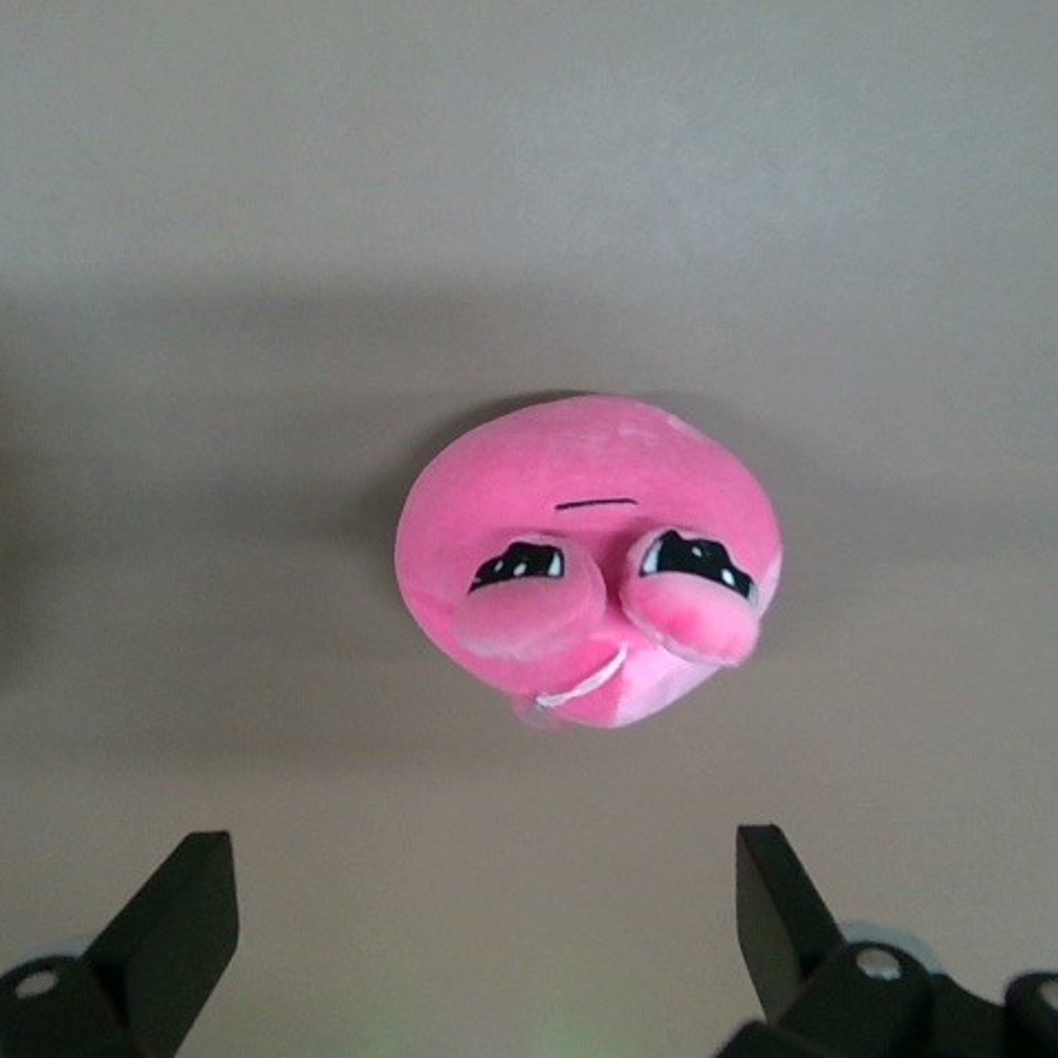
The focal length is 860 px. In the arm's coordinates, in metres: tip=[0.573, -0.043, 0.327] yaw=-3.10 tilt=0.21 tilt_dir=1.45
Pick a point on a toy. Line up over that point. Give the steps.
Toy: pixel (589, 549)
Going straight down, the gripper lands at: (525, 540)
Gap right in the picture ≈ 0.025 m
Gap up in the picture ≈ -0.006 m
Picture right, in the arm's axes = (cos(yaw), sin(yaw)) = (cos(-3.10), sin(-3.10)) = (-0.999, -0.042)
Picture up, in the arm's axes = (-sin(yaw), cos(yaw)) = (0.042, -0.999)
Move = gap right × picture right + gap up × picture up = 0.025 × (-0.999, -0.042) + (-0.006) × (0.042, -0.999) = (-0.025, 0.005) m
Target = tip + move = (0.573, -0.043) + (-0.025, 0.005) = (0.548, -0.038) m
Length of the move = √((-0.025)² + 0.005²) = 0.025 m
Lined up to begin with (within 0.02 m)? 0.025 ≥ 0.02, so no
